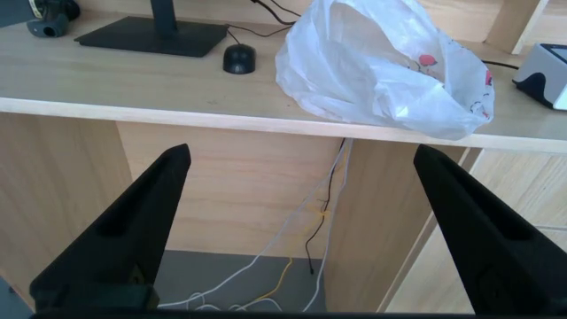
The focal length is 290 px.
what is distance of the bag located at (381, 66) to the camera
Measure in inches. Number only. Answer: 10.2
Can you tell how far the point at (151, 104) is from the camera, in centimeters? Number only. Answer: 35.4
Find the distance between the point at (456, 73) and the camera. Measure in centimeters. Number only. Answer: 40.1
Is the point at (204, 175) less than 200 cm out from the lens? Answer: Yes.
